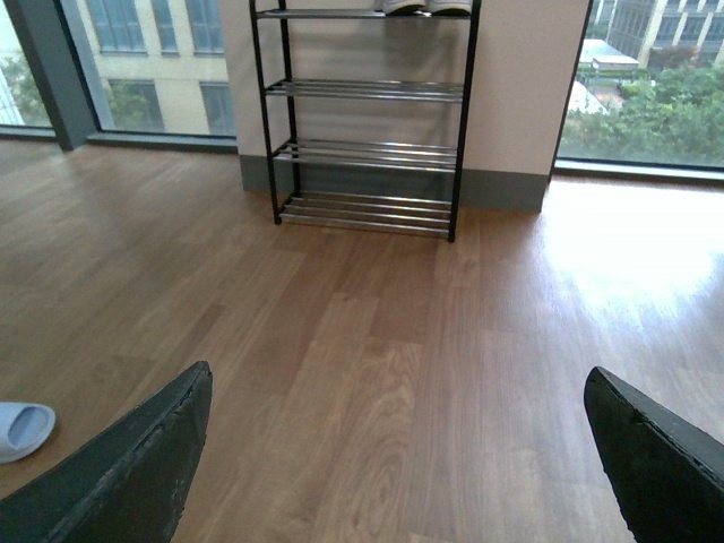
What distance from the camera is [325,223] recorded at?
1.349 m

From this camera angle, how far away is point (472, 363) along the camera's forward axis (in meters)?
0.832

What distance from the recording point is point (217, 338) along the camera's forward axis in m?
0.894

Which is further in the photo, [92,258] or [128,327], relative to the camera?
[92,258]

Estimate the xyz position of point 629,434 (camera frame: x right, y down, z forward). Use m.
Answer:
(0.050, 0.030, 0.084)

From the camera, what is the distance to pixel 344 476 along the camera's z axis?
64.3 centimetres

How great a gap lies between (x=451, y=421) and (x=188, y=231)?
947 millimetres

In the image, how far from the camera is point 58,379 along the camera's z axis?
801mm

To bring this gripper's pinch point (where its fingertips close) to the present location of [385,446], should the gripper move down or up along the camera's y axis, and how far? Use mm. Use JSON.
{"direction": "down", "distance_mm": 235}

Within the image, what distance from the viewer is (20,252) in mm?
1190

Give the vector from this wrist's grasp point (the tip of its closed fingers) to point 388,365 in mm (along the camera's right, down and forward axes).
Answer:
(40, 141, 727)

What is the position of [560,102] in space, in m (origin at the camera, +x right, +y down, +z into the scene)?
(0.536, -0.472, 1.210)

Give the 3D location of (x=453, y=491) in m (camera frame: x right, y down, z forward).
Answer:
(0.126, 0.298, 0.622)

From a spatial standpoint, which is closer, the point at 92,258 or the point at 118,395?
the point at 118,395

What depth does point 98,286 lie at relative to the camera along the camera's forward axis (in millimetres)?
1053

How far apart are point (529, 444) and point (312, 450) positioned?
33.1 centimetres

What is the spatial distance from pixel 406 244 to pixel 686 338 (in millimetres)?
665

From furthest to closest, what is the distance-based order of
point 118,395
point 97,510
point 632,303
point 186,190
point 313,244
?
point 186,190, point 313,244, point 632,303, point 118,395, point 97,510

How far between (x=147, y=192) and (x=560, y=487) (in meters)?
1.494

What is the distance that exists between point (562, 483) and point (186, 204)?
131.1 cm

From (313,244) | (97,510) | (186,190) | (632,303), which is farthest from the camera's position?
(186,190)

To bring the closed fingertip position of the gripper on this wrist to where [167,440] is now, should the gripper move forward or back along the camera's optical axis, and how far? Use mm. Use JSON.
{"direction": "back", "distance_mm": 21}

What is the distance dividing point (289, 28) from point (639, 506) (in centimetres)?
137.7

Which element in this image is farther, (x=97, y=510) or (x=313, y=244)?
(x=313, y=244)

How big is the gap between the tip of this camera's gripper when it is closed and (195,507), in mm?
628

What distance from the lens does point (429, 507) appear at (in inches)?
23.77

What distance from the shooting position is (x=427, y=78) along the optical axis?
1.223 metres
